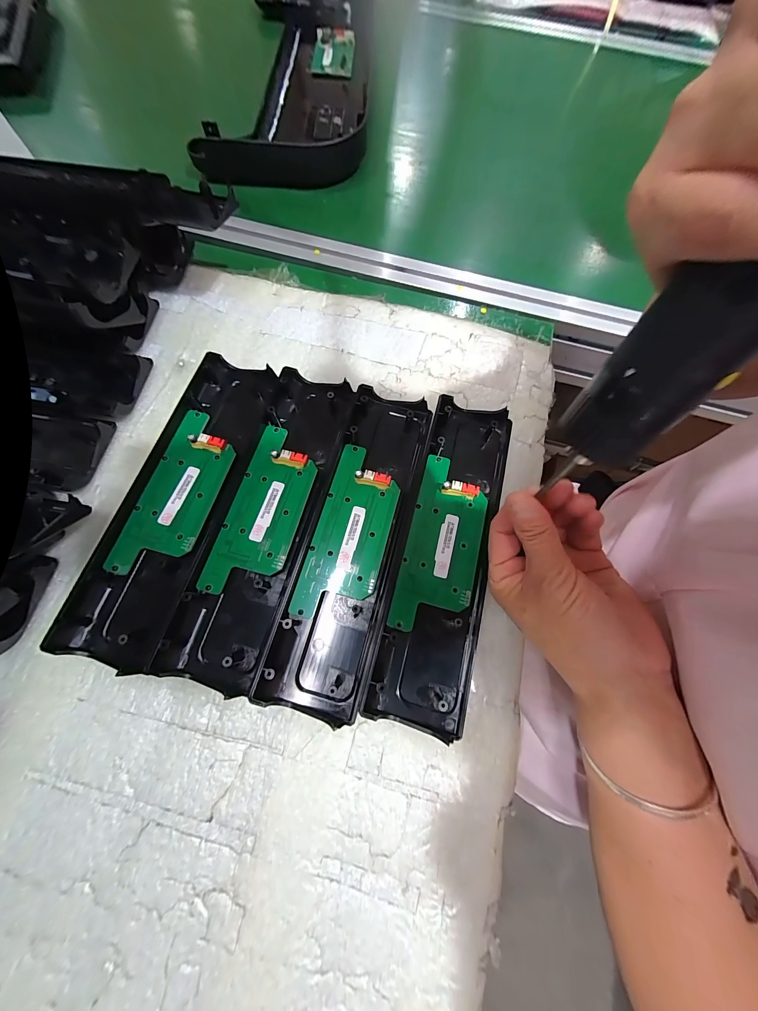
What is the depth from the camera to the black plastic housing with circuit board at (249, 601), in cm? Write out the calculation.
Edges: (323, 384), (199, 684)
Real size parallel to the image plane ~ 25.2 cm
Apparent size = sqrt((323 - 199)**2 + (684 - 384)**2) = 325 px
Focal length ~ 320 px
Distance from the camera = focal length * real size / apparent size = 320 * 25.2 / 325 = 24.8 cm
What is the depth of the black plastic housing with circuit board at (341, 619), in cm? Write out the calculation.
Edges: (402, 400), (299, 712)
Real size parallel to the image plane ~ 25.2 cm
Apparent size = sqrt((402 - 299)**2 + (712 - 400)**2) = 329 px
Distance from the camera = focal length * real size / apparent size = 320 * 25.2 / 329 = 24.5 cm
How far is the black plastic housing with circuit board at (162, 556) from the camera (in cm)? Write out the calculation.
Edges: (239, 368), (94, 659)
Real size parallel to the image plane ~ 25.2 cm
Apparent size = sqrt((239 - 94)**2 + (659 - 368)**2) = 325 px
Distance from the camera = focal length * real size / apparent size = 320 * 25.2 / 325 = 24.8 cm
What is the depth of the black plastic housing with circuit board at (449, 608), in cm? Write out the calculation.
Edges: (487, 410), (410, 726)
Real size parallel to the image plane ~ 24.5 cm
Apparent size = sqrt((487 - 410)**2 + (726 - 410)**2) = 325 px
Distance from the camera = focal length * real size / apparent size = 320 * 24.5 / 325 = 24.1 cm
